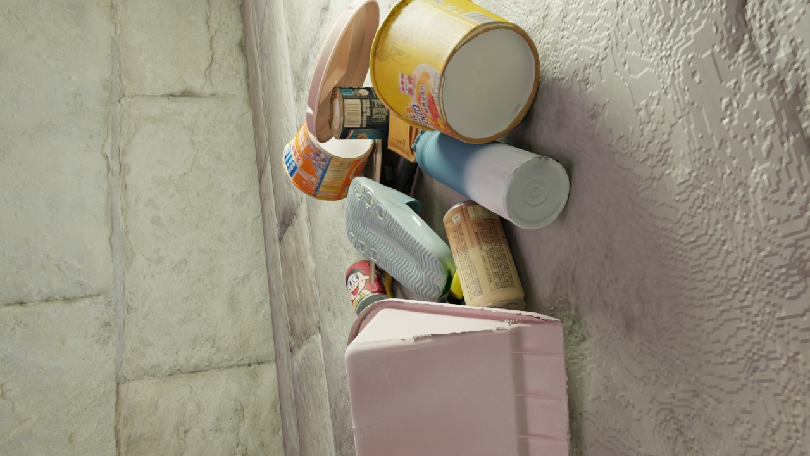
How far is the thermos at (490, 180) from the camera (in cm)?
58.2
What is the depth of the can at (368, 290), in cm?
98.6
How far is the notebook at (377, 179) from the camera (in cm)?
94.1
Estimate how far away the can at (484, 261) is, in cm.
59.3
